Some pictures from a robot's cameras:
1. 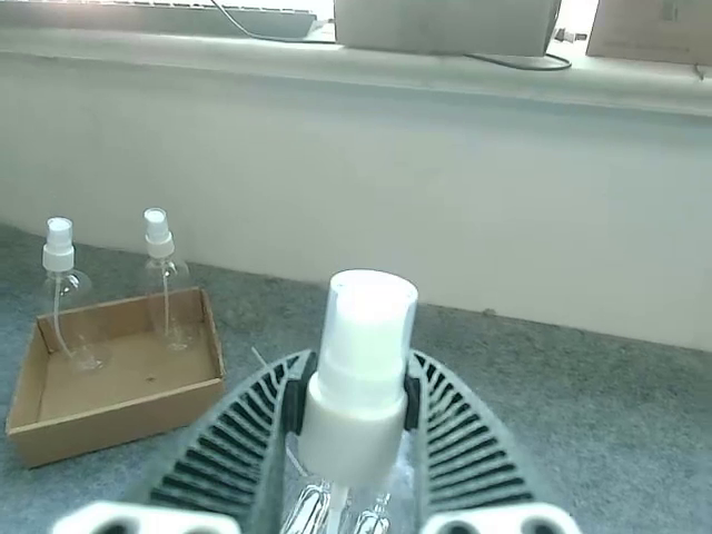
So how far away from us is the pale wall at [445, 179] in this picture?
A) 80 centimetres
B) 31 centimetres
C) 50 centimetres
C)

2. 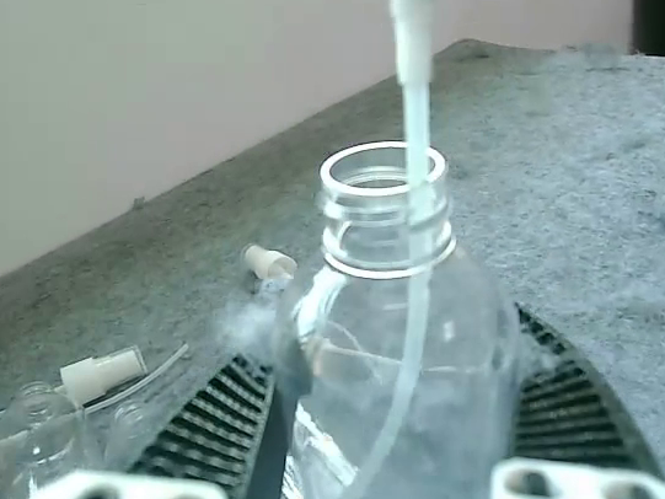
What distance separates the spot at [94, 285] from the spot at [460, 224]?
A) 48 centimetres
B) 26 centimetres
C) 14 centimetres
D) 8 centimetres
B)

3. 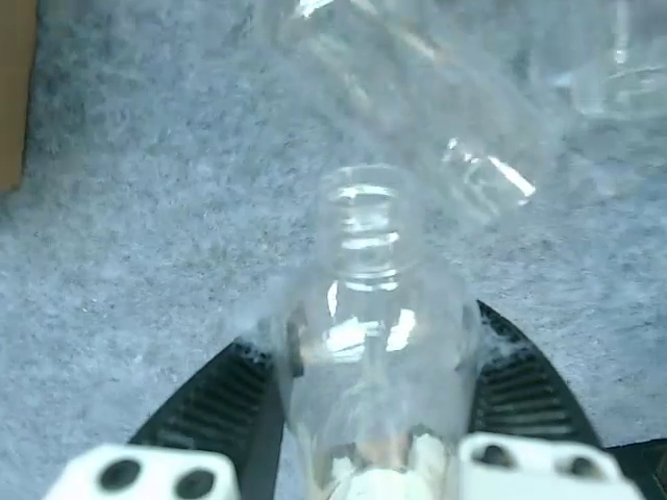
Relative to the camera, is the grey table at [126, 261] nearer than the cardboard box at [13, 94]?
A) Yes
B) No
B)

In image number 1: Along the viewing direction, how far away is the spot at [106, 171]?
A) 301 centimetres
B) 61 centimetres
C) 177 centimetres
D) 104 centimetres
B)

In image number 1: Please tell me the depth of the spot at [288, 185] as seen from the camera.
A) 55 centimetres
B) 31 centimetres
A)

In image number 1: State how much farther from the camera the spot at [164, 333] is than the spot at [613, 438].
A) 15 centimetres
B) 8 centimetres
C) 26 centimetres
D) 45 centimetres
B)

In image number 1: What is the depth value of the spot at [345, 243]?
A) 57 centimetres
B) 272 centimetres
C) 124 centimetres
A)

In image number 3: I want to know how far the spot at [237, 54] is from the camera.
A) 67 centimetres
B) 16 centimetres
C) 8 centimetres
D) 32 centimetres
B)

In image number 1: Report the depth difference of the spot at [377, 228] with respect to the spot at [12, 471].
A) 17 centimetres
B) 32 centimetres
A)

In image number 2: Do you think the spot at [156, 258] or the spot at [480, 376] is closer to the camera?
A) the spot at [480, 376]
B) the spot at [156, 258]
A)

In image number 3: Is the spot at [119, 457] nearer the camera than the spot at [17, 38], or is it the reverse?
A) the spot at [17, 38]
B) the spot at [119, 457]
B)

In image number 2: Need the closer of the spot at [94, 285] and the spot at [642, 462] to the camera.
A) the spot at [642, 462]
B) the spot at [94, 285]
A)

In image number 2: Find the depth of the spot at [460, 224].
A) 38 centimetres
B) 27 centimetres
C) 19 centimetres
A)

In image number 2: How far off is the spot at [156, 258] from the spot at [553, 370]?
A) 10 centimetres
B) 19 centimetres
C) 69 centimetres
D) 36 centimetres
D)

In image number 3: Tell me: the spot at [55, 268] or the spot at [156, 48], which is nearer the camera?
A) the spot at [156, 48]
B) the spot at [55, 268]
A)

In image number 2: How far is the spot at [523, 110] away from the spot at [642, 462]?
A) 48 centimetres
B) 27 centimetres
A)

